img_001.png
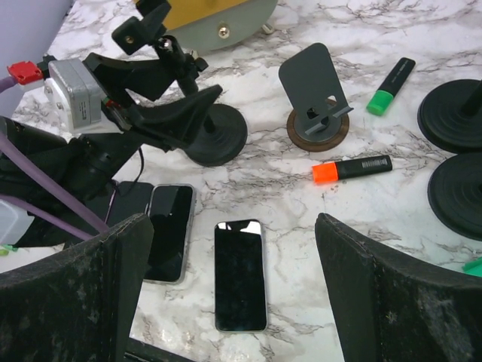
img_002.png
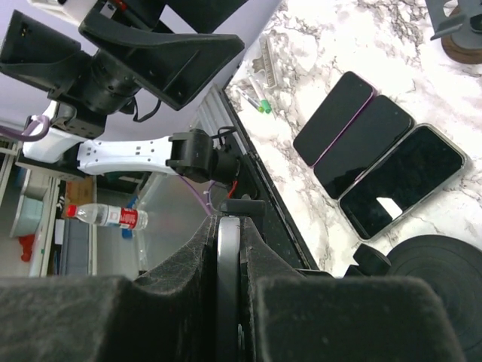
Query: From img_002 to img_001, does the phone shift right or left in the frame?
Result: left
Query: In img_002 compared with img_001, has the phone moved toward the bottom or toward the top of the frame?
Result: toward the top
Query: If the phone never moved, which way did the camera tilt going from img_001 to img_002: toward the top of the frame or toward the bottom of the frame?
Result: toward the bottom of the frame
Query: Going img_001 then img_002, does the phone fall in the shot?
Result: no
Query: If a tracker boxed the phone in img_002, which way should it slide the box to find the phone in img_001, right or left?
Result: left
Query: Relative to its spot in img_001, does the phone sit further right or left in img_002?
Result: right
